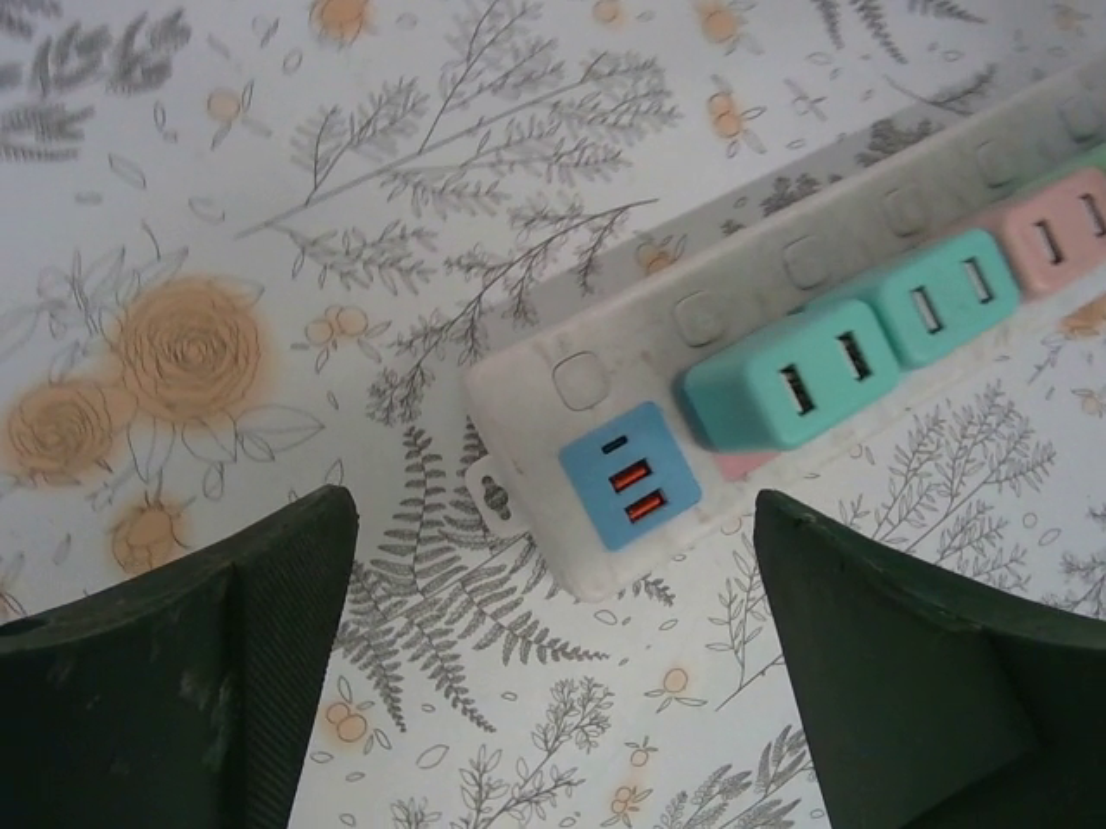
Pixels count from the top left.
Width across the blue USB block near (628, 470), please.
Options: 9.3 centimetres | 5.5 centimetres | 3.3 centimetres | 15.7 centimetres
3.3 centimetres
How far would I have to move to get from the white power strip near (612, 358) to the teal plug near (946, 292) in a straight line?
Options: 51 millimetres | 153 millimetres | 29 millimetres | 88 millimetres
88 millimetres
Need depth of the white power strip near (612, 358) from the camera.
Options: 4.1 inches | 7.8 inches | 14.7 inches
7.8 inches
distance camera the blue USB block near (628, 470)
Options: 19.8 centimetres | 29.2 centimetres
19.8 centimetres
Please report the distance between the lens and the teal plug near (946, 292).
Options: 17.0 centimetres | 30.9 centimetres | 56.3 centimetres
17.0 centimetres
